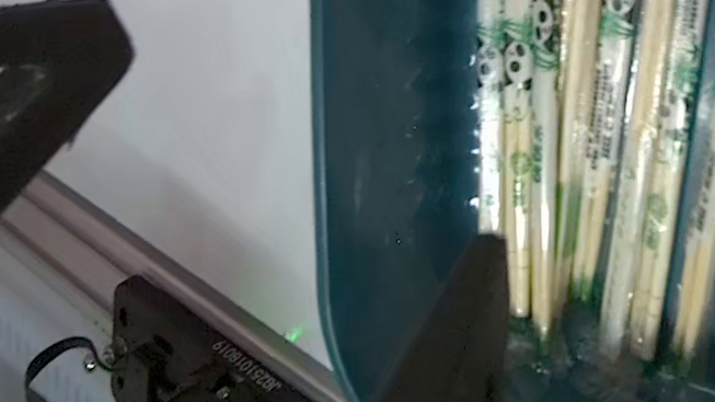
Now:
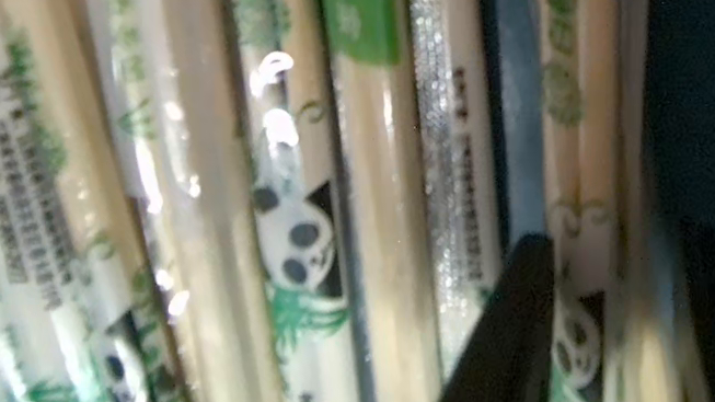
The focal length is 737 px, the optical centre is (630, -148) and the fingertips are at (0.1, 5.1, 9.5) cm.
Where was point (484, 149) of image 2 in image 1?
out of view
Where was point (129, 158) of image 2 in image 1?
out of view
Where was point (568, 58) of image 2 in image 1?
out of view
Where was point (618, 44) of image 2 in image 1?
out of view
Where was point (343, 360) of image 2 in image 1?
[625, 53]
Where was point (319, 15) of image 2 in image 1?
out of view
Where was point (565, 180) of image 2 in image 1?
out of view
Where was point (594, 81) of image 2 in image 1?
out of view
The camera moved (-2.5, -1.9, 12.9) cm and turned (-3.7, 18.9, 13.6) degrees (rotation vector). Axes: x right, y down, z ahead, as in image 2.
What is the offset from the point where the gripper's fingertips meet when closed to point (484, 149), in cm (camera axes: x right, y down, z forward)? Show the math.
Same point in image 1: out of view, so can't triangulate
Depth ~ 10.0 cm
Right of the camera ~ -2.0 cm
Down from the camera ~ 3.8 cm
From the fingertips = (right, down, depth) - fingertips = (-2.0, 3.8, 10.0) - (0.1, 5.1, 9.5) = (-2.1, -1.3, 0.5) cm
Would closing now pinch that exact spot? maybe
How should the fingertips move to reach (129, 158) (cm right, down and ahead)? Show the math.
Same point in image 1: out of view, so can't triangulate
Depth ~ 10.2 cm
Right of the camera ~ -6.9 cm
Down from the camera ~ 4.0 cm
From the fingertips = (right, down, depth) - fingertips = (-6.9, 4.0, 10.2) - (0.1, 5.1, 9.5) = (-7.0, -1.1, 0.7) cm
Would closing now pinch that exact spot? no
